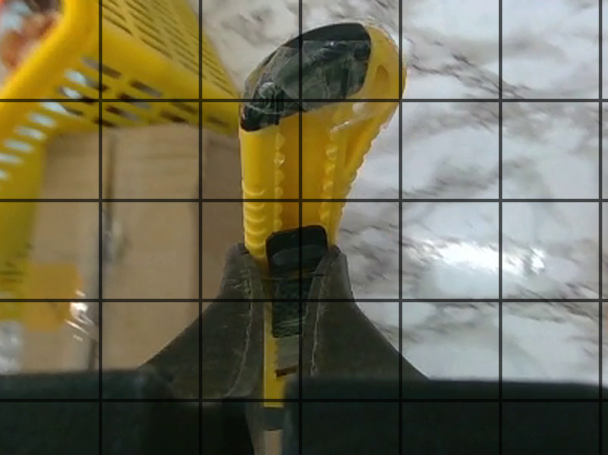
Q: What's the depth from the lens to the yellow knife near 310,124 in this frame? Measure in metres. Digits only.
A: 0.116
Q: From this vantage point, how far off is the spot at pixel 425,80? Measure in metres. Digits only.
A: 0.493
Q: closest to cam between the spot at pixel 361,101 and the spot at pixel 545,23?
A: spot at pixel 361,101
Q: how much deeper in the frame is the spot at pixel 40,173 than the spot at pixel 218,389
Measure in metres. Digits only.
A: 0.414
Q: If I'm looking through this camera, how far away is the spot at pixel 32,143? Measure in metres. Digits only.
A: 0.451
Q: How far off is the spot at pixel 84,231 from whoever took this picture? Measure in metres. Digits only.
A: 0.420
